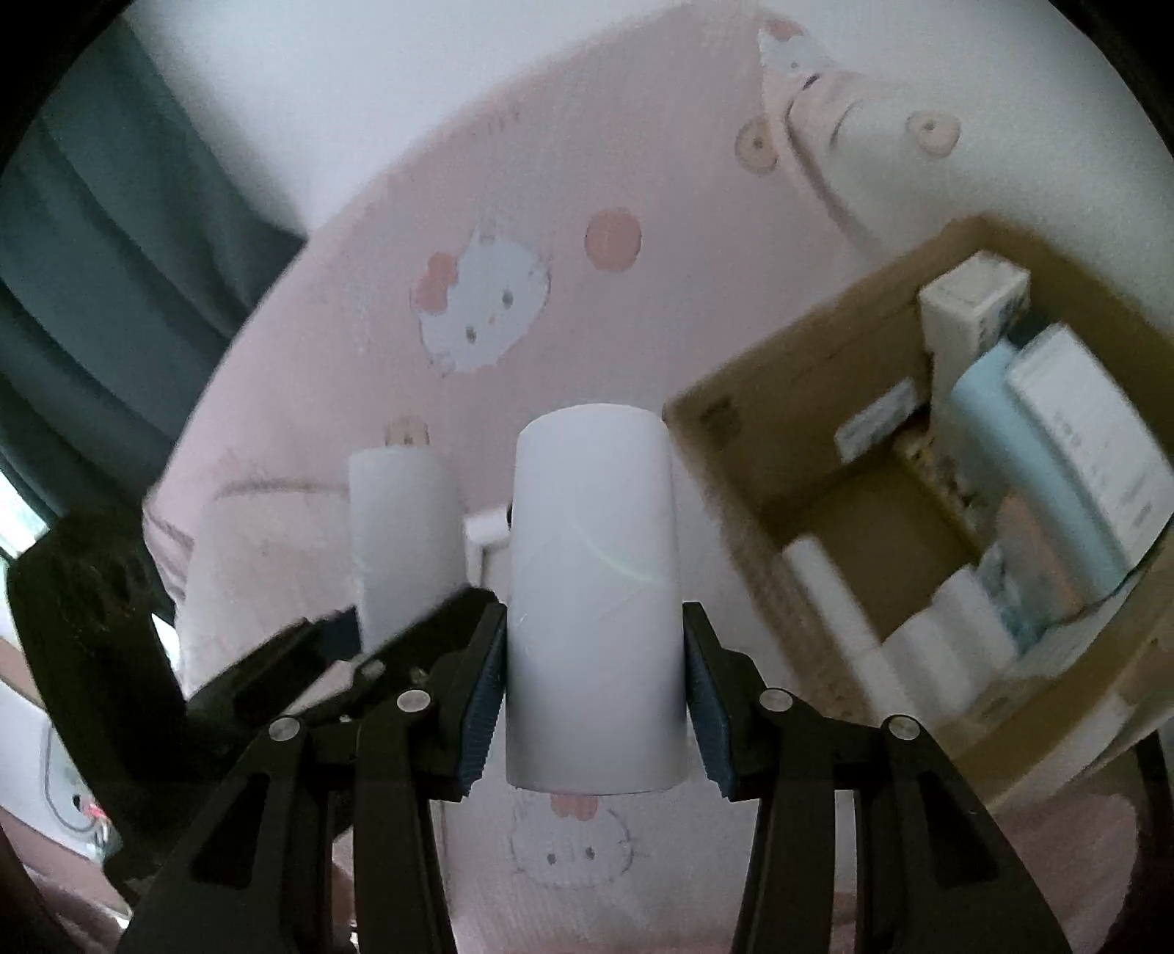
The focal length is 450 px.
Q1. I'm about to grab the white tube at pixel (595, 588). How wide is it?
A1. The white tube at pixel (595, 588) has a width of 4.5 cm.

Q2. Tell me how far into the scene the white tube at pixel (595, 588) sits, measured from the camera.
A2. From where the picture was taken, the white tube at pixel (595, 588) is about 10.3 cm away.

